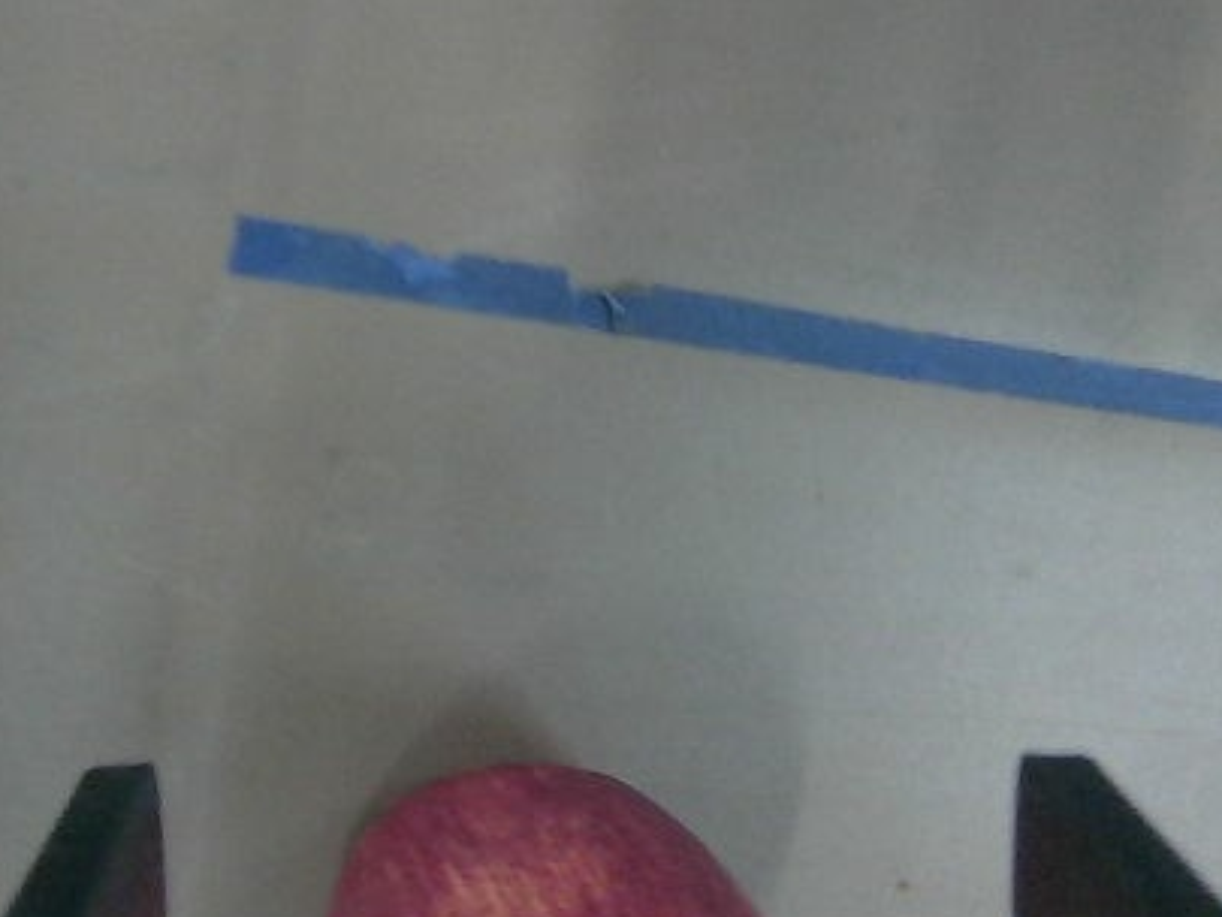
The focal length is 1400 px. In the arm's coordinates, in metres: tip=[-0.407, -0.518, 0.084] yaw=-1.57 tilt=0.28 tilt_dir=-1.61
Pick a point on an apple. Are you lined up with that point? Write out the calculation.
Apple: at (559, 894)
Going straight down, the gripper lands at: (400, 551)
Gap right in the picture ≈ 0.014 m
Gap up in the picture ≈ -0.043 m
Picture right, in the arm's axes = (cos(yaw), sin(yaw)) = (cos(-1.57), sin(-1.57)) = (0.001, -1.000)
Picture up, in the arm's axes = (-sin(yaw), cos(yaw)) = (1.000, 0.001)
Move = gap right × picture right + gap up × picture up = 0.014 × (0.001, -1.000) + (-0.043) × (1.000, 0.001) = (-0.043, -0.014) m
New position = tip + move = (-0.407, -0.518) + (-0.043, -0.014) = (-0.450, -0.532) m
Distance to move = √((-0.043)² + (-0.014)²) = 0.045 m
Lined up (within 0.02 m)? 0.045 ≥ 0.02, so no
